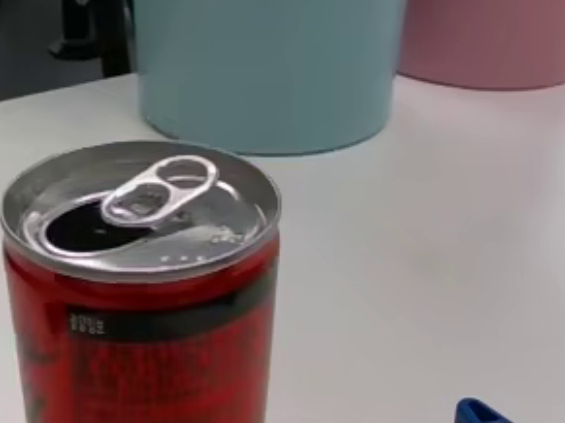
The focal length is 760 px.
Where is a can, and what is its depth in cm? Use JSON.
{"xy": [140, 311], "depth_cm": 12.5}
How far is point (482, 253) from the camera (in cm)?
31.8
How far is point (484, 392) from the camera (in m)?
0.242
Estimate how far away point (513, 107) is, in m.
0.465
